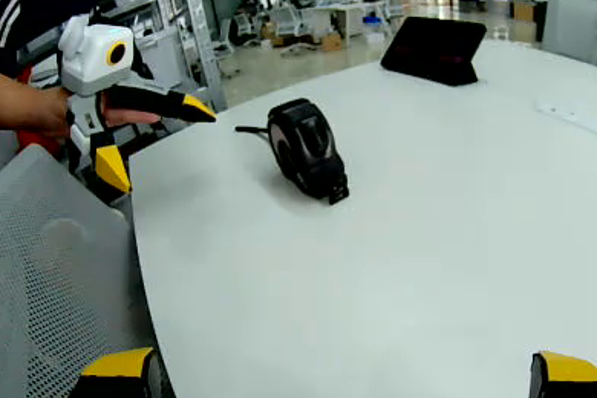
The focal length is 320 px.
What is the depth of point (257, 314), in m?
0.21
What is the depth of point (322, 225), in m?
0.28
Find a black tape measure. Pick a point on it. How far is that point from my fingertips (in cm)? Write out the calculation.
Where the fingertips would meet: pixel (355, 342), depth: about 12.5 cm
Black tape measure: pixel (299, 130), depth: about 29.6 cm
Forward = object depth - fingertip depth = 29.6 - 12.5 = 17.1 cm
Right of the fingertips: about -4.7 cm
Down from the fingertips: about -12.1 cm
Straight-line distance = sqrt(forward^2 + right^2 + down^2) = sqrt(17.1^2 + (-4.7)^2 + (-12.1)^2) = 21.5 cm
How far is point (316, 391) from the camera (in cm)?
16.2
